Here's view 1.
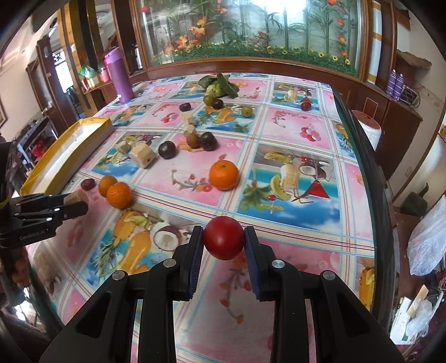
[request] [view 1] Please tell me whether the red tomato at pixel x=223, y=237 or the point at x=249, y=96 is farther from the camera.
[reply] The point at x=249, y=96
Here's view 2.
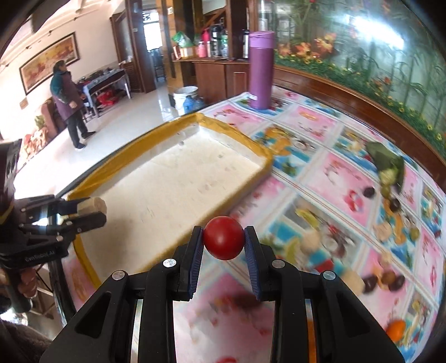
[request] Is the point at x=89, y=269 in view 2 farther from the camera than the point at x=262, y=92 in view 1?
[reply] No
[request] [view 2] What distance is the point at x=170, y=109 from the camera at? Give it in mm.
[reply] 2269 millimeters
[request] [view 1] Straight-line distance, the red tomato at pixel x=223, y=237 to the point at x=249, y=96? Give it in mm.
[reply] 390 millimeters
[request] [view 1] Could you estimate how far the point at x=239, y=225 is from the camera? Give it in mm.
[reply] 116 millimeters
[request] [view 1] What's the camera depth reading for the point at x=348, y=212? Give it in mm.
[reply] 165 millimeters
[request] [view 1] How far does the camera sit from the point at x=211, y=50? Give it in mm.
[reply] 1023 millimeters
